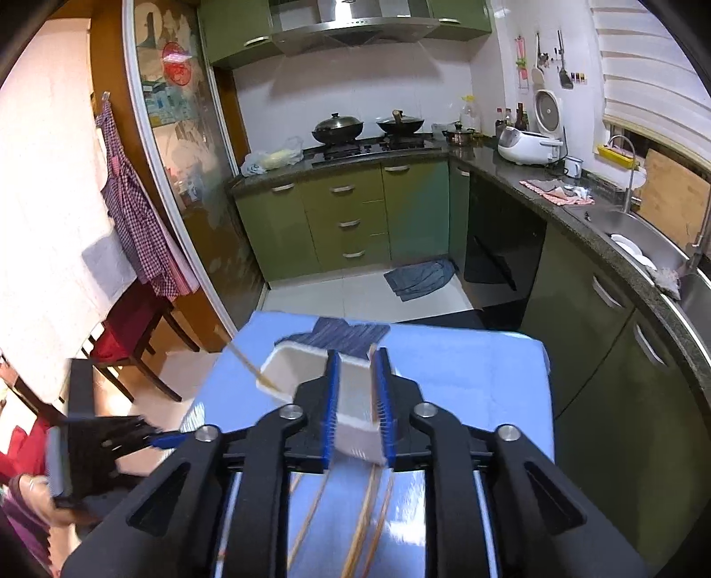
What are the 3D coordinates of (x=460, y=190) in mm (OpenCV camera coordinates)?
(581, -556, 1335)

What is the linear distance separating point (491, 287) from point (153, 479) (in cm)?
138.2

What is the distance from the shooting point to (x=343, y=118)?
4.669 ft

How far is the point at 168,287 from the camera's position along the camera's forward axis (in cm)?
110.0

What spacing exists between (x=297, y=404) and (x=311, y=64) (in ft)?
6.910

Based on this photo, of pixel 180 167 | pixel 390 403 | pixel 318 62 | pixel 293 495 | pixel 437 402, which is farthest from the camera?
pixel 318 62

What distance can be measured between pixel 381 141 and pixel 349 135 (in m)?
0.286

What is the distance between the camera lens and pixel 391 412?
8.0 centimetres

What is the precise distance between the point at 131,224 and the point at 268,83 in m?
1.388

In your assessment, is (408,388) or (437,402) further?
(437,402)

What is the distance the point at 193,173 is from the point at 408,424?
4.693 feet

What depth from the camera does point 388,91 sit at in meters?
1.554

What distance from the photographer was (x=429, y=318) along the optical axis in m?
1.503

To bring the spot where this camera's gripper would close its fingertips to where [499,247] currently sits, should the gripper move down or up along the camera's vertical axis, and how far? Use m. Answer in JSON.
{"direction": "up", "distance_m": 0.235}

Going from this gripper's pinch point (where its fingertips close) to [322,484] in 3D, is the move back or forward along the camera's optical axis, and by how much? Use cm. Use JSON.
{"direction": "forward", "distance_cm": 17.4}

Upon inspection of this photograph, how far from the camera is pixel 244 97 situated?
149.7 cm

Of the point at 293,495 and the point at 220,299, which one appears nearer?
the point at 293,495

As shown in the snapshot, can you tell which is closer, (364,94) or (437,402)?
(437,402)

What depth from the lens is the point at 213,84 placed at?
1.159 m

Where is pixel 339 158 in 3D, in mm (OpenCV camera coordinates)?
(-82, -772, 1442)

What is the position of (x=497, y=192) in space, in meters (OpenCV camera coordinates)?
(0.585, -0.410, 0.949)

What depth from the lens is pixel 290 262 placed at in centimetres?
179.4

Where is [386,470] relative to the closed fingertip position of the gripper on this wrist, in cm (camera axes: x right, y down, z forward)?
(4.3, 19.9, 18.0)

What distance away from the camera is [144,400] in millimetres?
1271

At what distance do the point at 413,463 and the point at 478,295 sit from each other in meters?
1.498

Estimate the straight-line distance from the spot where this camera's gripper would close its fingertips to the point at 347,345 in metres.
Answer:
0.371

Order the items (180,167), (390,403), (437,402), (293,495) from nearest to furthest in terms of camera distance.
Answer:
(390,403) < (293,495) < (437,402) < (180,167)
